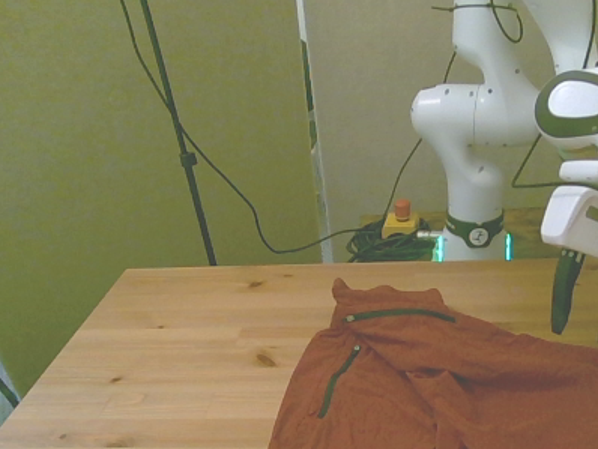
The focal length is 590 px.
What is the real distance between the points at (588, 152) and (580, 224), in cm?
14.5
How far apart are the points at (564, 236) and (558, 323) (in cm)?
10.9
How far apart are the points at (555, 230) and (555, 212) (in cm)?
2.3
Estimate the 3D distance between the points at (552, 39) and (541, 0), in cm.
6.1
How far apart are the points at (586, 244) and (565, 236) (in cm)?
3.5
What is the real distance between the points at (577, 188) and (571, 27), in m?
0.297
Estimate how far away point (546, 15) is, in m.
0.807
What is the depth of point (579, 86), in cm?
70.1
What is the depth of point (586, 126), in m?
0.699
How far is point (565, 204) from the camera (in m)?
0.669
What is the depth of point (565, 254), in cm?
69.8
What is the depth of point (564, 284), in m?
0.703
